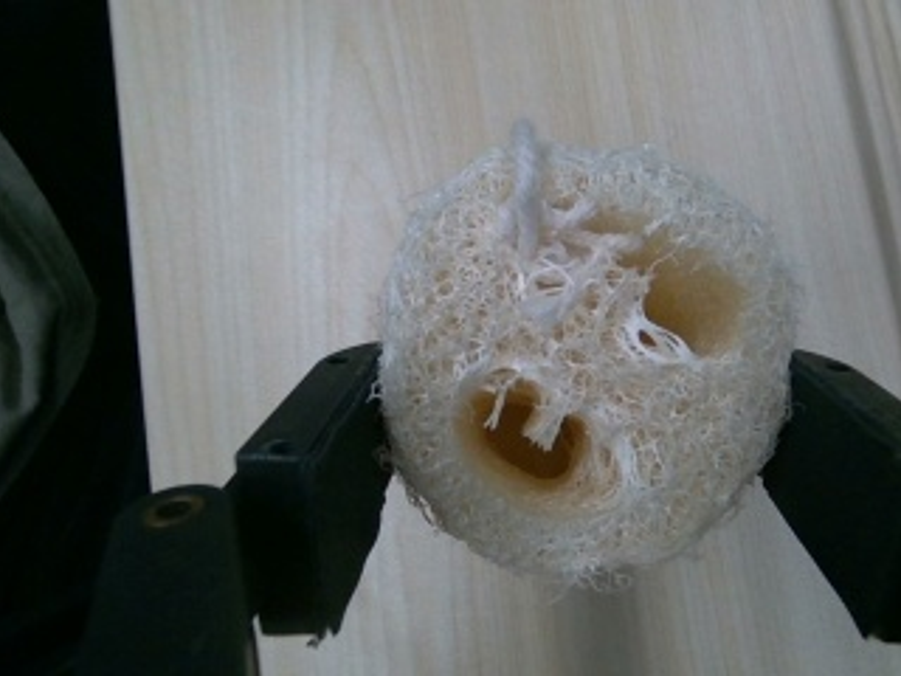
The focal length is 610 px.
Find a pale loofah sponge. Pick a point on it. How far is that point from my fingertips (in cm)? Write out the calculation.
Where the fingertips would meet: pixel (565, 373), depth: about 11.2 cm
Pale loofah sponge: pixel (589, 328), depth: about 6.9 cm
Forward = object depth - fingertip depth = 6.9 - 11.2 = -4.3 cm
Right of the fingertips: about -0.1 cm
Down from the fingertips: about -0.8 cm
Total distance = sqrt(forward^2 + right^2 + down^2) = sqrt((-4.3)^2 + (-0.1)^2 + (-0.8)^2) = 4.4 cm
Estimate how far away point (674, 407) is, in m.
0.070
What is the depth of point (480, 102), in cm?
17.5
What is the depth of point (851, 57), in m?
0.169
